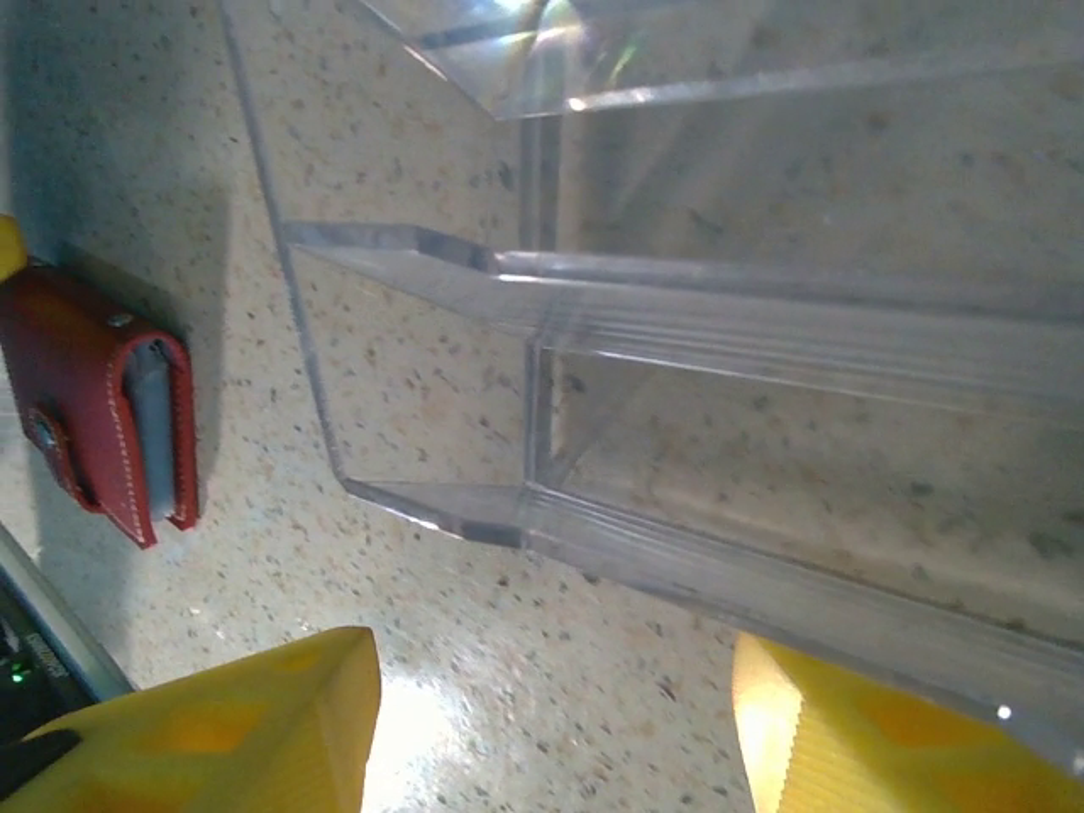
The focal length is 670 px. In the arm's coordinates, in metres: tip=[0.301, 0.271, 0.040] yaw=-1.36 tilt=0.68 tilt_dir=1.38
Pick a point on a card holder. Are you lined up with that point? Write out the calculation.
Card holder: pixel (85, 398)
Where the gripper would land if lowered vertically: (654, 581)
Offset right in the image: about -0.187 m
Offset up in the image: about 0.016 m
Image right, in the arm's axes = (cos(yaw), sin(yaw)) = (cos(-1.36), sin(-1.36)) = (0.209, -0.978)
Image up, in the arm's axes = (-sin(yaw), cos(yaw)) = (0.978, 0.209)
Move = offset right * image right + offset up * image up = -0.187 * (0.209, -0.978) + 0.016 * (0.978, 0.209) = (-0.023, 0.186) m
New position = tip + move = (0.301, 0.271) + (-0.023, 0.186) = (0.278, 0.457) m
Length of the move = sqrt((-0.023)^2 + 0.186^2) = 0.187 m
Lined up (within 0.02 m)? 0.187 >= 0.02, so no
